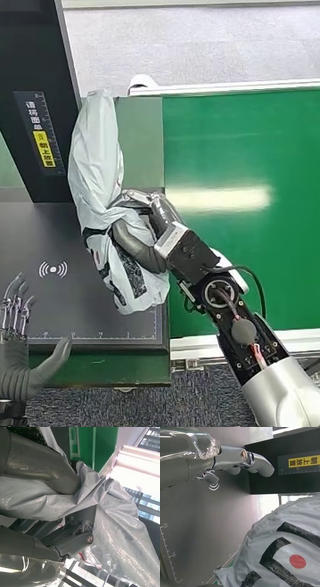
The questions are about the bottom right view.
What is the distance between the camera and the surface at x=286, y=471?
34.3 centimeters
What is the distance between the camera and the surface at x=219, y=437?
29.8 centimeters
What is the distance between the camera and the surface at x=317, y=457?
30.7 centimeters
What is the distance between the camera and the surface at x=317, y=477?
31.7 centimeters
